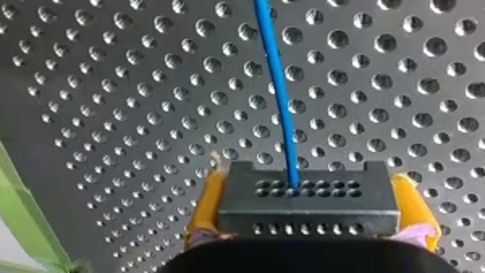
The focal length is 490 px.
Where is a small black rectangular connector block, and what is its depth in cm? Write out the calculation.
Pixel: (340, 205)
Opposite edges: (222, 199), (395, 199)
Apparent span = 395 − 222 = 173 px
Physical span ≈ 4.0 cm
Depth = focal length × physical span / apparent span = 490 × 4.0 / 173 = 11.3 cm
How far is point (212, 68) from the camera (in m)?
0.237
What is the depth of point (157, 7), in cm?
21.7
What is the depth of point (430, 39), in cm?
20.1
